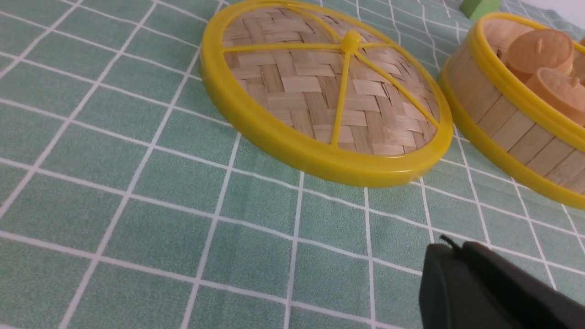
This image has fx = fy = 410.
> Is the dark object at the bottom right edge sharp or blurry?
It looks dark and rather blurry.
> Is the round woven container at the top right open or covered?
It is open, with brown things visible inside.
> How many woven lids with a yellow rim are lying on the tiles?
One
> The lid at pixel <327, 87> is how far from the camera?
Somewhere near 0.296 m.
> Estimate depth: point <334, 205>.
Close to 0.262 m.
